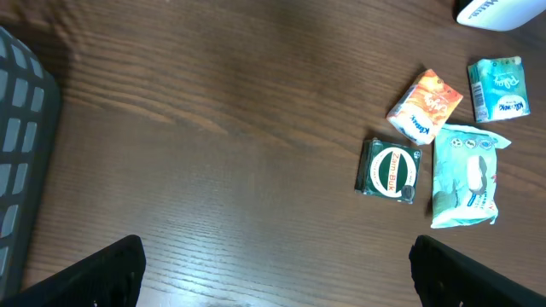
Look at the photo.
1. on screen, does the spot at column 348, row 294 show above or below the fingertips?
below
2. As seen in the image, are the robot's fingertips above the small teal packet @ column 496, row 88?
no
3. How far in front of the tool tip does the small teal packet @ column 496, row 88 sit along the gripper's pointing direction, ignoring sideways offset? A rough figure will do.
26 cm
